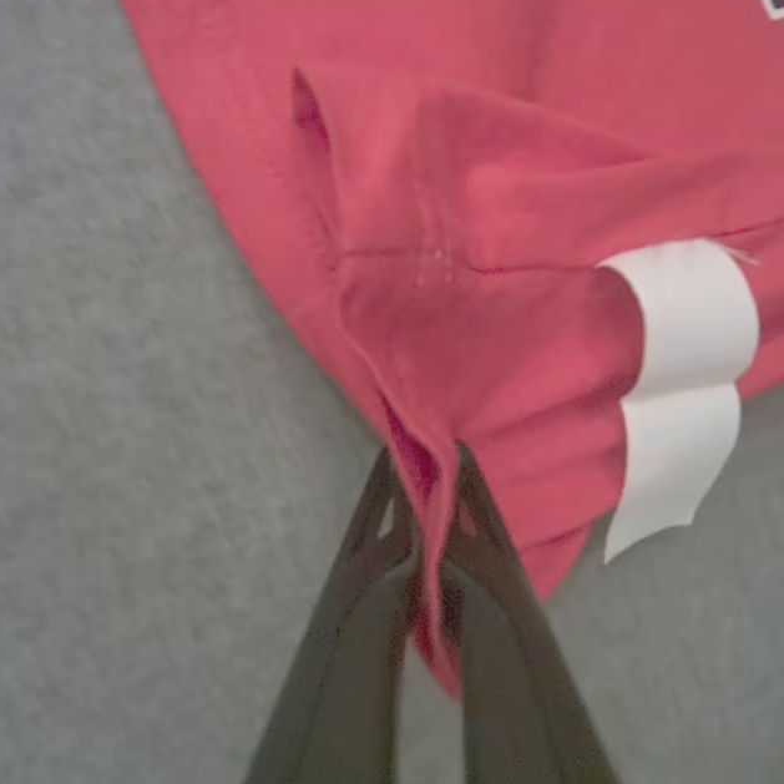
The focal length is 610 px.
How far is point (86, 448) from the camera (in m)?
0.100
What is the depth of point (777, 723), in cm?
15.6
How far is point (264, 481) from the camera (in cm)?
10.8
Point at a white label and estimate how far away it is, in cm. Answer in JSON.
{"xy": [679, 365], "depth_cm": 11.2}
